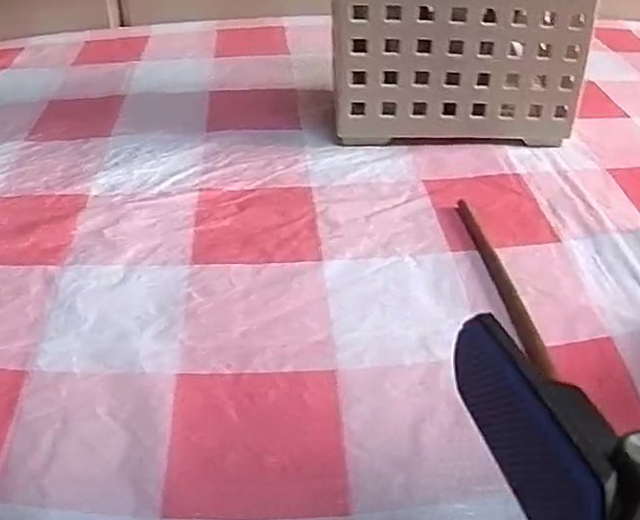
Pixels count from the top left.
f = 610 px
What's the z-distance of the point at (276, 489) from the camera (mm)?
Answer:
That's 180 mm.
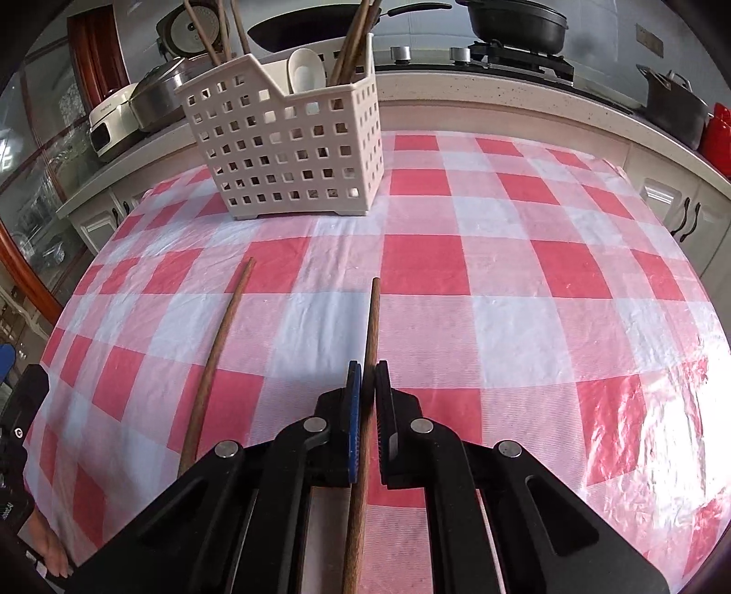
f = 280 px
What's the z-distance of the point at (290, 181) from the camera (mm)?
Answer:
That's 207 mm.
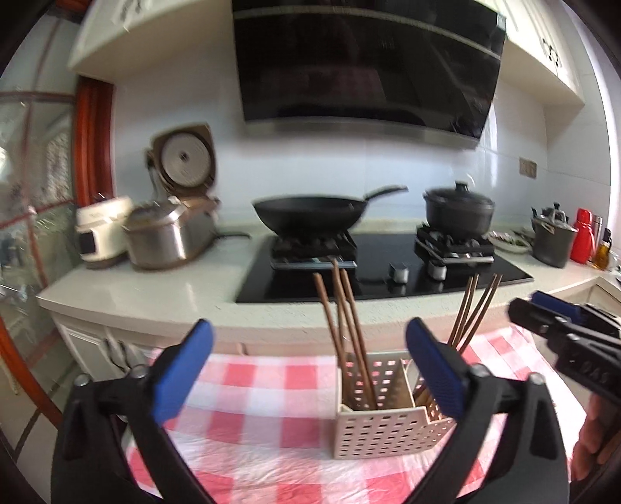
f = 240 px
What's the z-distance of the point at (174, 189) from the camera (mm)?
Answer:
That's 801 mm.
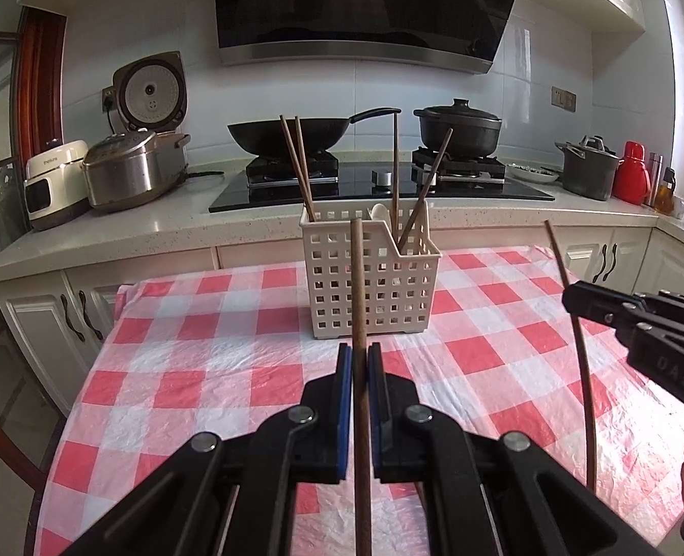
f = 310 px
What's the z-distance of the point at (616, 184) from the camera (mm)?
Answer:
That's 811 mm.
